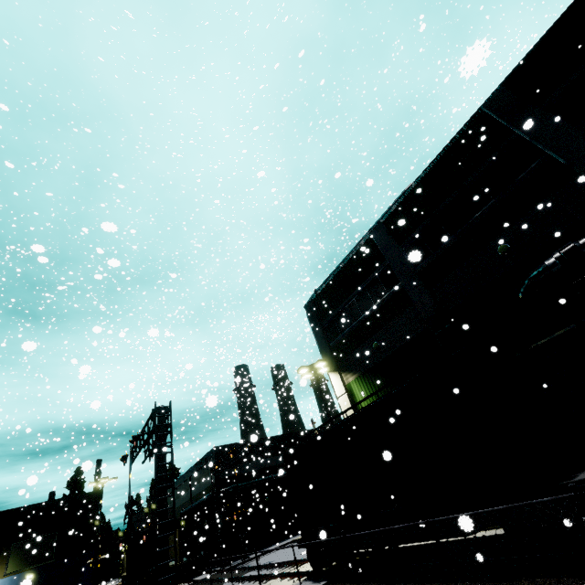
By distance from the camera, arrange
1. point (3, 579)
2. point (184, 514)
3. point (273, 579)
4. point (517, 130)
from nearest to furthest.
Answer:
point (517, 130) → point (273, 579) → point (3, 579) → point (184, 514)

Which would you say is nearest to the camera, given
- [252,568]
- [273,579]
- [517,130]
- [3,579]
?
[517,130]

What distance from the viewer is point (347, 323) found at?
64.8 feet

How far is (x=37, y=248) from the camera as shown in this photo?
420 centimetres

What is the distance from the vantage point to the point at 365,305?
61.3 feet

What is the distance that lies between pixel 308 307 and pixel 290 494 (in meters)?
27.8

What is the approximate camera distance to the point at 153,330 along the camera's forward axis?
453 centimetres

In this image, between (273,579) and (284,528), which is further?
(284,528)

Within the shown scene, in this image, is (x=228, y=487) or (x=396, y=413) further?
(x=228, y=487)

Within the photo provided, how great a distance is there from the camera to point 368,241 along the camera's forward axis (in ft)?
62.0

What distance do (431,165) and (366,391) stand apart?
13261mm

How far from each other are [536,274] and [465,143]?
7924 mm

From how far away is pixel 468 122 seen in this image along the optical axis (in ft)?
46.8

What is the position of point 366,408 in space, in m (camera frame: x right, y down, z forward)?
(2.76, 4.33, 10.96)

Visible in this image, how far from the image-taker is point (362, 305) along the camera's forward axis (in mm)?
18875

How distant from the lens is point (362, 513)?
10750mm

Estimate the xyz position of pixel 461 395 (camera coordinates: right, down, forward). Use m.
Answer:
(4.86, 2.96, 8.43)

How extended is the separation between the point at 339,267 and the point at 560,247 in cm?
1177

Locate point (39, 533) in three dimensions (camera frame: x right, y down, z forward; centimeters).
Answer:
(-2737, 2608, 3167)

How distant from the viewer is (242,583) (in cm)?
1705

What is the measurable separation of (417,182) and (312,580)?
1986cm

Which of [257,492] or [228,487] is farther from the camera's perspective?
[257,492]

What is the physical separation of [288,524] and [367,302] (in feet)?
103
